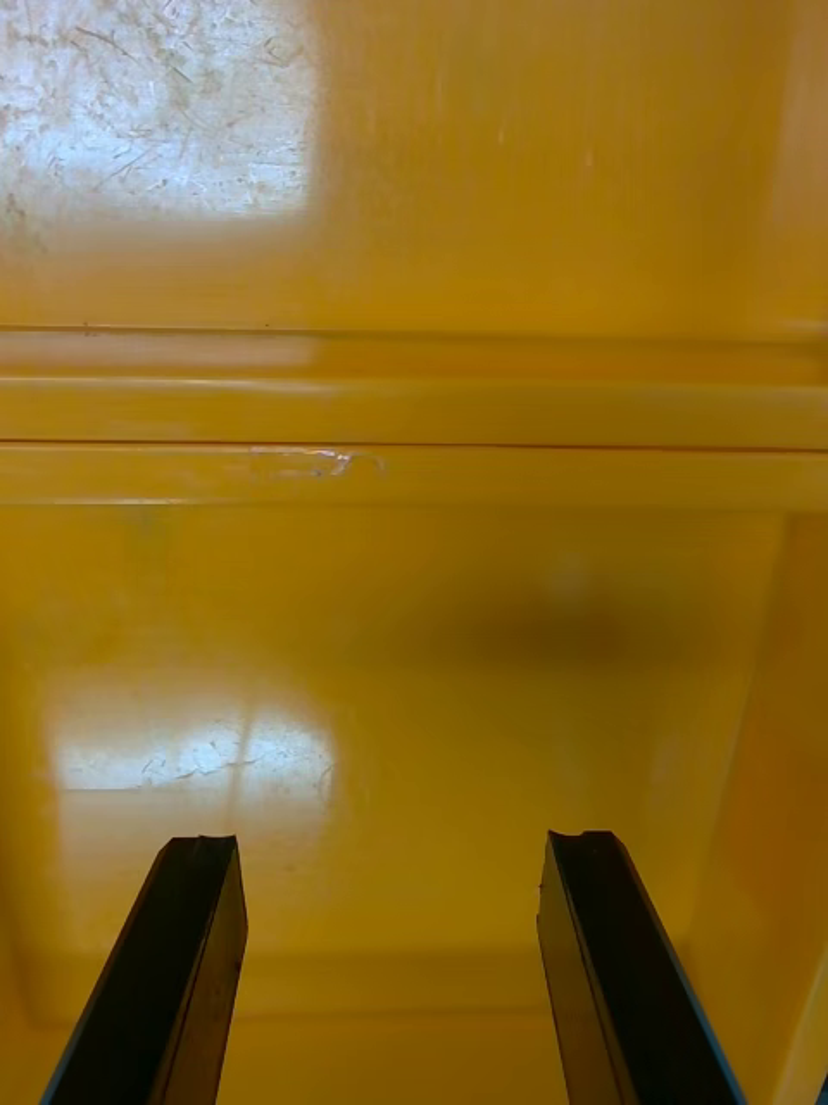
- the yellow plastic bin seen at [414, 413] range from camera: 6.1 inches
